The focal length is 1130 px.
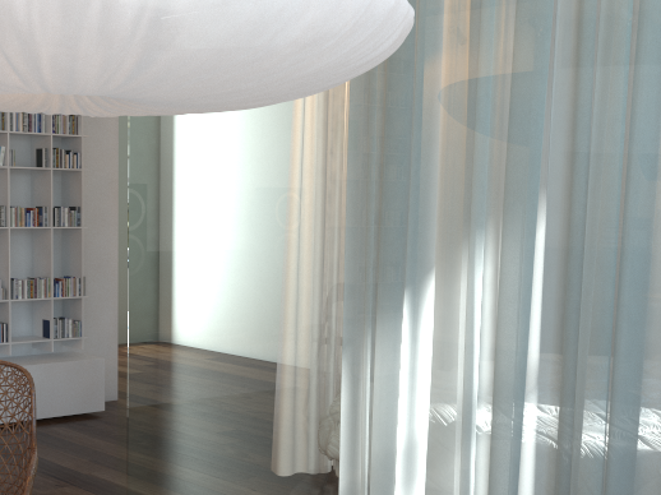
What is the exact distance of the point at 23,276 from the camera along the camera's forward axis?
21.0 feet

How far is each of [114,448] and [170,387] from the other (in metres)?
1.61

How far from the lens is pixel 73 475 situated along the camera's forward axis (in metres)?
4.97

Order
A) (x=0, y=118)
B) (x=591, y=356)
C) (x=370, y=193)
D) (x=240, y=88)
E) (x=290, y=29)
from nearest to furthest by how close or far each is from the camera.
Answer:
(x=290, y=29) < (x=240, y=88) < (x=591, y=356) < (x=370, y=193) < (x=0, y=118)

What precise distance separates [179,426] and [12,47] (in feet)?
7.94

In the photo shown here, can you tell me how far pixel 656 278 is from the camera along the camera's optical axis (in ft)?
8.78

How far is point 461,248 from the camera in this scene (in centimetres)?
310

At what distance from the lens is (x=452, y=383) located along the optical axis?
123 inches

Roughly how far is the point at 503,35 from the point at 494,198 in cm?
42

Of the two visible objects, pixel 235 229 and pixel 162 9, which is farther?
pixel 235 229

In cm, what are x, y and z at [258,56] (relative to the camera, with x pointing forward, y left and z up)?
(199, 13, 33)

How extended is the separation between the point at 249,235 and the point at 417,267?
748mm

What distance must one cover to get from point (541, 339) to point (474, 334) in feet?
0.72

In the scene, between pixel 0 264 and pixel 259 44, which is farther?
pixel 0 264

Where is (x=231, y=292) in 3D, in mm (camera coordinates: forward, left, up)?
(3814, 336, -154)

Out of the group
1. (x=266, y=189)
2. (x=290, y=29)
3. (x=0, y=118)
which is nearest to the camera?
(x=290, y=29)

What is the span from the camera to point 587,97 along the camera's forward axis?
2.81 metres

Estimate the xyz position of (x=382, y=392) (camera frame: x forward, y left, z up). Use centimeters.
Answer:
(331, -15, -43)

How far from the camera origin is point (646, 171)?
2.70 m

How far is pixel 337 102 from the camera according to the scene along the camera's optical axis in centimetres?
343

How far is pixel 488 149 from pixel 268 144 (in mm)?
888

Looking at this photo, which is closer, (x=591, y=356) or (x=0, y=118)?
(x=591, y=356)

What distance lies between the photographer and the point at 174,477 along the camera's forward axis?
4073 mm
